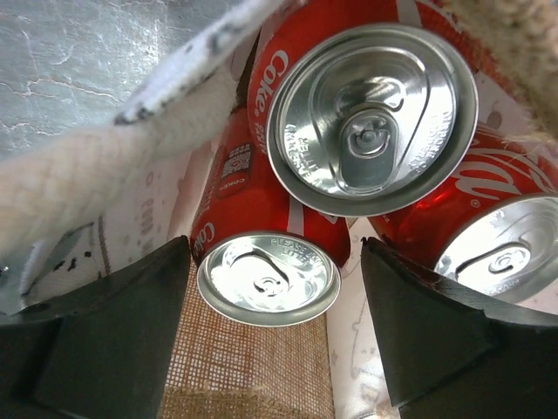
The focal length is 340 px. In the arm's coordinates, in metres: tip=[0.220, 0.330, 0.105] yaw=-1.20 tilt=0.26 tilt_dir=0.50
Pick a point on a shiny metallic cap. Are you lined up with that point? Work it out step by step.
Shiny metallic cap: at (372, 120)
Where the gripper would land: (274, 249)
Gap right in the image ~ 0.026 m
Gap up in the image ~ 0.070 m
Image right, in the arm's axes = (cos(yaw), sin(yaw)) = (cos(-1.20), sin(-1.20)) = (0.362, -0.932)
Image up, in the arm's axes = (-sin(yaw), cos(yaw)) = (0.932, 0.362)
Move = gap right * image right + gap up * image up = 0.026 * (0.362, -0.932) + 0.070 * (0.932, 0.362) = (0.075, 0.001) m
Target = tip + move = (0.220, 0.330) + (0.075, 0.001) = (0.295, 0.331) m
Distance to move = sqrt(0.075**2 + 0.001**2) = 0.075 m
Lined up (within 0.02 m)? 0.075 >= 0.02, so no
